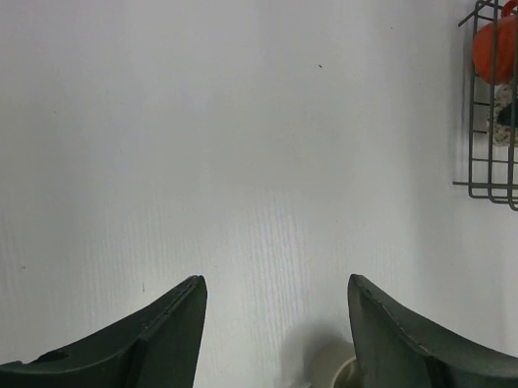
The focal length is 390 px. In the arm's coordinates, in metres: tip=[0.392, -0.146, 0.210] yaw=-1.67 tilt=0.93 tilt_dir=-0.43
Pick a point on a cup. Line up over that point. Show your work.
Cup: pixel (334, 377)
Spot straight below the gripper: (188, 257)
Offset right in the image ≈ 0.117 m
Offset up in the image ≈ -0.104 m
Image right, in the arm's axes = (cos(yaw), sin(yaw)) = (cos(-1.67), sin(-1.67)) = (-0.099, -0.995)
Image up, in the arm's axes = (-sin(yaw), cos(yaw)) = (0.995, -0.099)
Move = offset right × image right + offset up × image up = 0.117 × (-0.099, -0.995) + (-0.104) × (0.995, -0.099) = (-0.115, -0.106) m
New position = tip + move = (0.392, -0.146) + (-0.115, -0.106) = (0.277, -0.252) m
Distance to move = √((-0.115)² + (-0.106)²) = 0.156 m
Already lined up (within 0.02 m)? 0.156 ≥ 0.02, so no
